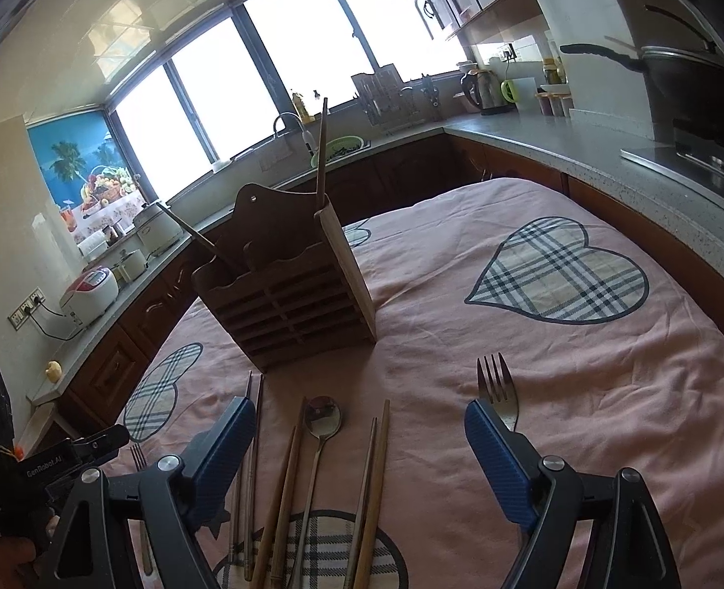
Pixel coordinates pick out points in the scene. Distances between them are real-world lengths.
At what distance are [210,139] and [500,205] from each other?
1981 millimetres

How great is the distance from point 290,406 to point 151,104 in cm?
239.5

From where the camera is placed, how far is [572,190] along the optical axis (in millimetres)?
401

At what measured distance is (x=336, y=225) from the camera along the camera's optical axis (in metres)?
0.268

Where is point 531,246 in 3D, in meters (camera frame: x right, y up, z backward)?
(0.187, 0.055, -0.299)

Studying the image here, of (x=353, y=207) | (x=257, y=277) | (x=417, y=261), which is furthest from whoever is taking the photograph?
(x=353, y=207)

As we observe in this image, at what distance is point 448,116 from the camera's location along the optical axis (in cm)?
143.4

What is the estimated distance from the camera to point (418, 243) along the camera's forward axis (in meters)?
0.406

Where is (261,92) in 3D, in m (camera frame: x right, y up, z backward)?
(-0.615, 1.274, -1.530)

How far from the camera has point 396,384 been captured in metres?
0.229

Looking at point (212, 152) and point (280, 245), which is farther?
point (212, 152)

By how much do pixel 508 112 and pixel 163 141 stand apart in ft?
6.994

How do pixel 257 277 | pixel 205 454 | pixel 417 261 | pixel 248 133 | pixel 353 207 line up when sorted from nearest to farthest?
pixel 205 454 → pixel 257 277 → pixel 417 261 → pixel 353 207 → pixel 248 133

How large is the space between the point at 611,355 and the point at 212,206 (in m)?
2.115

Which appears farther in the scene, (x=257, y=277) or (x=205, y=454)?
(x=257, y=277)

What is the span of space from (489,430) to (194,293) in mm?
1508

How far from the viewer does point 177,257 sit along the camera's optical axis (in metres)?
1.268

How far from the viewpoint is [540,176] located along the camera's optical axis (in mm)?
504

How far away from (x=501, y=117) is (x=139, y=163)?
2.331 meters

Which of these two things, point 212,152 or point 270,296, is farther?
point 212,152

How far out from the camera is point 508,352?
211 millimetres

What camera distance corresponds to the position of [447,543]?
11.9 cm

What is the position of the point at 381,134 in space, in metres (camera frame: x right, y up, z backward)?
(0.106, 0.881, -1.519)
